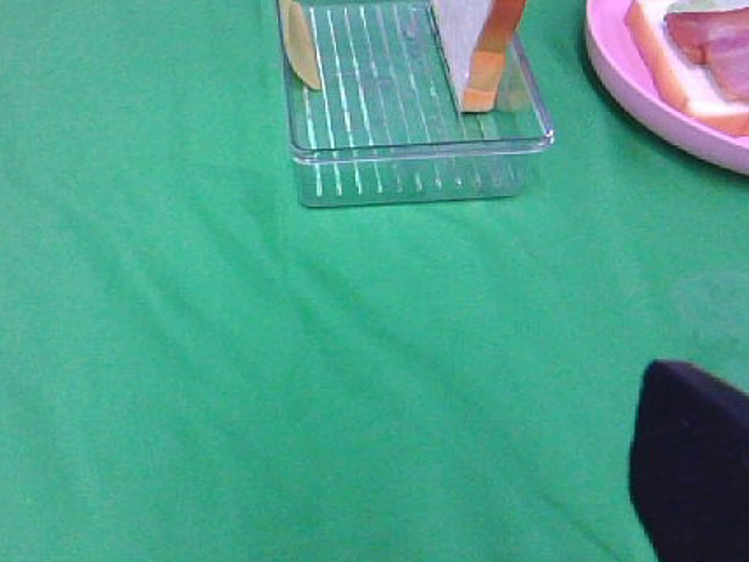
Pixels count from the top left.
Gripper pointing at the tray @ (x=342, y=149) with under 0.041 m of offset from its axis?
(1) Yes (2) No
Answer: 2
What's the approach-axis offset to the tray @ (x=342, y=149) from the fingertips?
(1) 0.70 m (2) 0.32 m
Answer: 2
